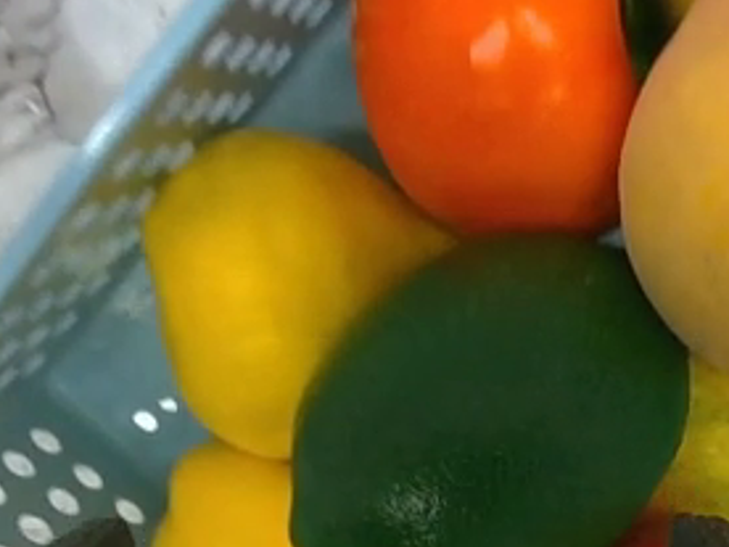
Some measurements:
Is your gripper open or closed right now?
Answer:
It looks open, with the dark tips at the bottom corners set wide apart.
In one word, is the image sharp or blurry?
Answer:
Blurry
closer one? point (157, 93) / point (690, 130)
Answer:
point (690, 130)
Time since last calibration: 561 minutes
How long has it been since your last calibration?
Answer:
It has been 561 minutes since the last calibration.
what is distance of point (508, 395) to the camera
Answer in millimetres.
Answer:
roughly 185 millimeters
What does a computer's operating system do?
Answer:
It manages the computer's hardware and lets other programs run on it.
In this picture, how far from the camera is the orange fruit near (489, 19) in millimetres?
Answer:
roughly 196 millimeters
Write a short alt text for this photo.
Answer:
Colorful produce in a blue plastic basket
